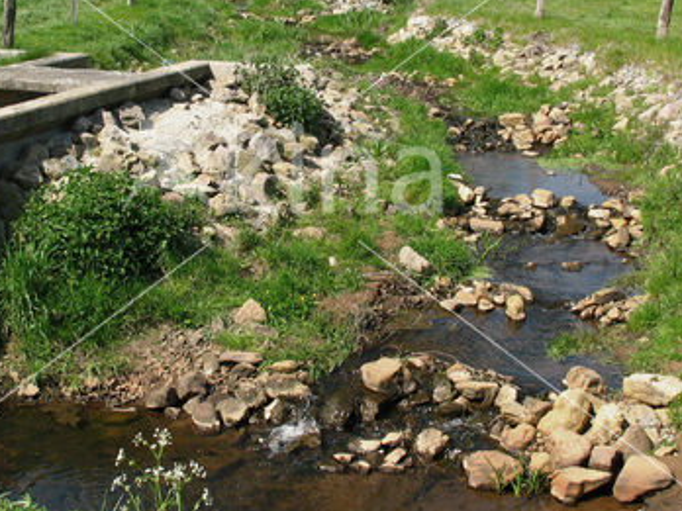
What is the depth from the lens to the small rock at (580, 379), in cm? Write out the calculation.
Edges: (564, 375), (604, 383)
Real size across the view: about 38.2 cm
Size in the image = sqrt((604 - 564)^2 + (383 - 375)^2) = 41 px
Focal length: about 950 px
Distance = focal length * real size / size in the image = 950 * 38.2 / 41 = 885.1 cm
